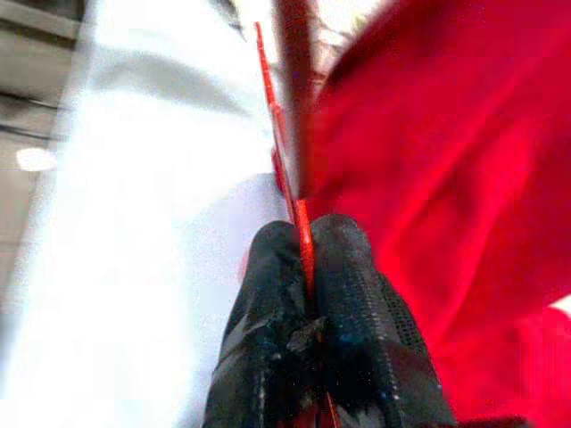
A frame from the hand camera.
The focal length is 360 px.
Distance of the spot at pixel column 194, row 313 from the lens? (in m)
approximately 0.198 m
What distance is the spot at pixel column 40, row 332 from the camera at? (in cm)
approximately 15.6 cm
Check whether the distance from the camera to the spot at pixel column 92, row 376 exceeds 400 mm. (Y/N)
N
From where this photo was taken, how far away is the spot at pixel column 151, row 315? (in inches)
approximately 7.2 in
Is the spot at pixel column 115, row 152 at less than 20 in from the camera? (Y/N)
Y
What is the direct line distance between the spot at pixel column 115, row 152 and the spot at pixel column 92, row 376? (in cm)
approximately 13.2 cm
